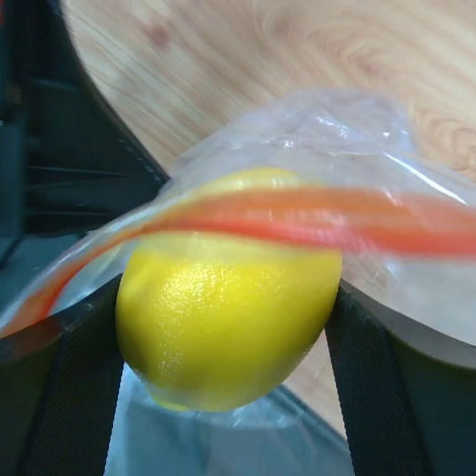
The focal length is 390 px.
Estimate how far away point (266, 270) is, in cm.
10.7
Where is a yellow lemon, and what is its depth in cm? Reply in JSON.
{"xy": [221, 312], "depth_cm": 10.3}
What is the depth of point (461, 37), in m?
0.206
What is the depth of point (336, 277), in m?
0.123
